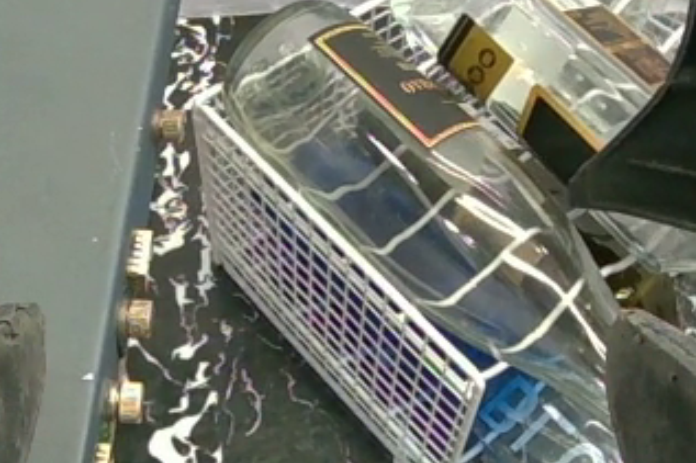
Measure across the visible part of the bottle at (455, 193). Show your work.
Actual size ≈ 7.8 cm
Endpoints: (380, 273), (503, 144)
Apparent size = √((503 − 380)² + (273 − 144)²) = 178 px
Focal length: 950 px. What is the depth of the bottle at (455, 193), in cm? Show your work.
Depth = focal length × actual size ÷ apparent size = 950 × 7.8 ÷ 178 = 41.6 cm
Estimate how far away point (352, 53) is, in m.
0.43
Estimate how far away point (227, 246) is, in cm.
55.2
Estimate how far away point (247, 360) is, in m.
0.55
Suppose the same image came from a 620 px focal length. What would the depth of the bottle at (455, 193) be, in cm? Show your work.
Depth = focal length × actual size ÷ apparent size = 620 × 7.8 ÷ 178 = 27.2 cm
